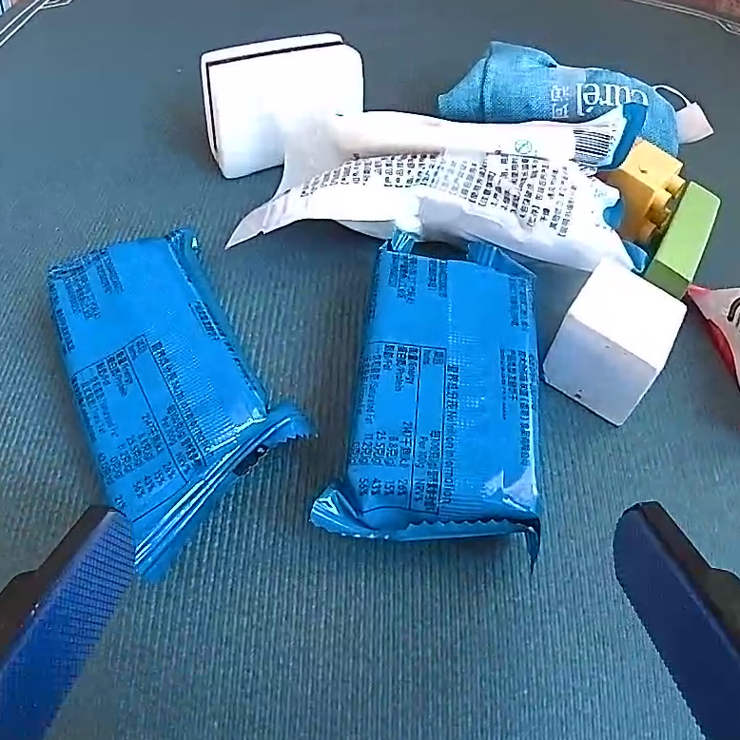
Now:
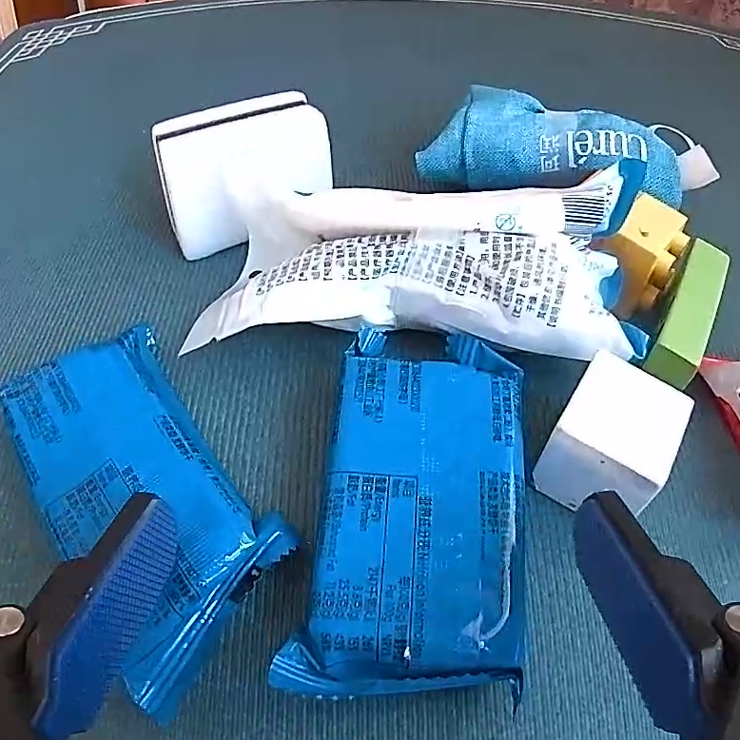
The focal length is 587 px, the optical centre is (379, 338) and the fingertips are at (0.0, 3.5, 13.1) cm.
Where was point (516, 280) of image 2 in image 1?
[531, 193]
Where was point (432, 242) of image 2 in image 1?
[458, 159]
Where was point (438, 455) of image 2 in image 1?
[464, 333]
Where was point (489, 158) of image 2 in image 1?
[505, 102]
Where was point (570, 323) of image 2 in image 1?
[578, 235]
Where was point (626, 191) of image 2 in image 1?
[628, 132]
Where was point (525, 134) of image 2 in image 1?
[539, 84]
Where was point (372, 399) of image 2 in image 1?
[405, 285]
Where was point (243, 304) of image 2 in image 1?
[288, 204]
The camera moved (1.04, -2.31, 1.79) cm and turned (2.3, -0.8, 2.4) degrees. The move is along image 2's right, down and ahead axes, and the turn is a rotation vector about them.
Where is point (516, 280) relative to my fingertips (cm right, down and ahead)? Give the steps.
Match in image 1: (531, 193)
Lens distortion: too large to triangulate
Depth by eye ≈ 14.9 cm
Right of the camera = (x - centre x) * depth / focal length = (516 - 379) * 14.9 / 587 = 3.5 cm
Down from the camera = (y - centre y) * depth / focal length = (280 - 338) * 14.9 / 587 = -1.5 cm
From the fingertips = (right, down, depth) - fingertips = (3.5, -1.5, 14.9) - (0.0, 3.5, 13.1) = (3.5, -5.0, 1.8) cm
Would closing now pinch that exact spot? no
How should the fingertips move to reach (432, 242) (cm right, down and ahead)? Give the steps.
Match in image 1: (458, 159)
Lens distortion: too large to triangulate
Depth by eye ≈ 15.7 cm
Right of the camera = (x - centre x) * depth / focal length = (432 - 379) * 15.7 / 587 = 1.4 cm
Down from the camera = (y - centre y) * depth / focal length = (242 - 338) * 15.7 / 587 = -2.6 cm
From the fingertips = (right, down, depth) - fingertips = (1.4, -2.6, 15.7) - (0.0, 3.5, 13.1) = (1.4, -6.1, 2.6) cm
Would closing now pinch that exact spot? no
